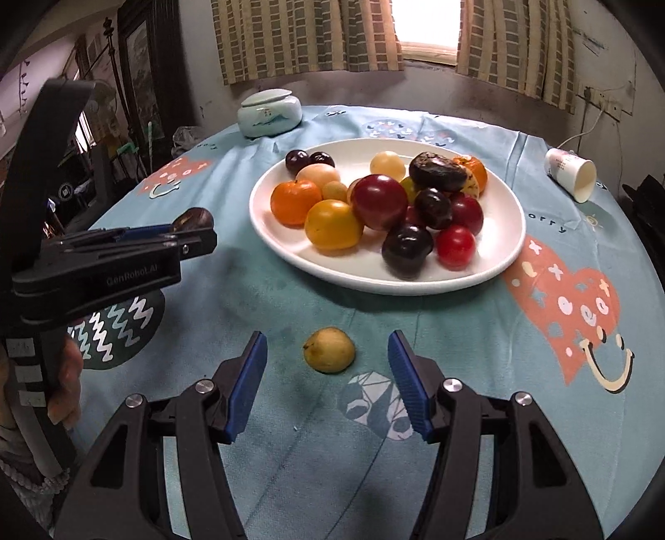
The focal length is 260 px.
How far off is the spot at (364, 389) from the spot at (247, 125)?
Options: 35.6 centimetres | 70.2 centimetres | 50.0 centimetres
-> 50.0 centimetres
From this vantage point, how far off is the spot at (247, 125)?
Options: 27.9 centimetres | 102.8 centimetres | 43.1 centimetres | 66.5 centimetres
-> 43.1 centimetres
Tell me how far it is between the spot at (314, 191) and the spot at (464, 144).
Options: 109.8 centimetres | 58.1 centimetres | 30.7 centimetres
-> 30.7 centimetres
